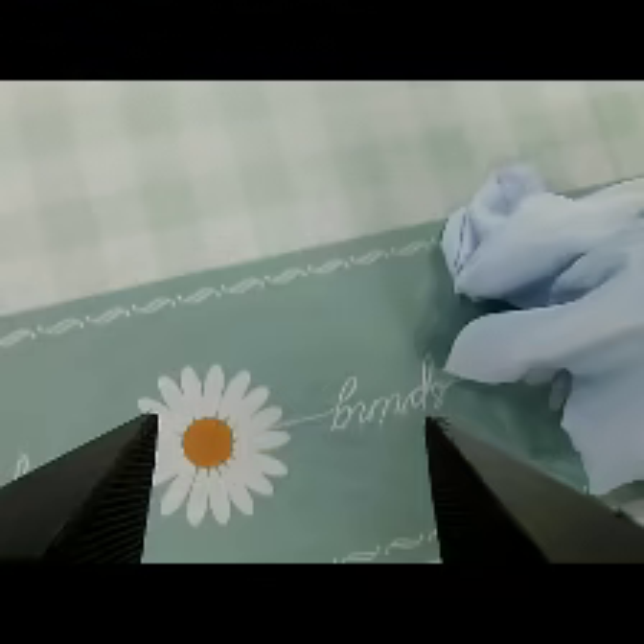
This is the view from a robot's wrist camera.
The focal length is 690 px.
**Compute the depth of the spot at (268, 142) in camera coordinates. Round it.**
I'd say 0.56 metres.

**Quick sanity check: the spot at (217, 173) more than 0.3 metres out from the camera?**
yep

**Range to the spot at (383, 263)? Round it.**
I'd say 0.55 metres.

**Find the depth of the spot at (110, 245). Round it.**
Its depth is about 0.52 metres.

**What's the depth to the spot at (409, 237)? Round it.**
Approximately 0.56 metres.

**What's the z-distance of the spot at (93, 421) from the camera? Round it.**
Approximately 0.50 metres.

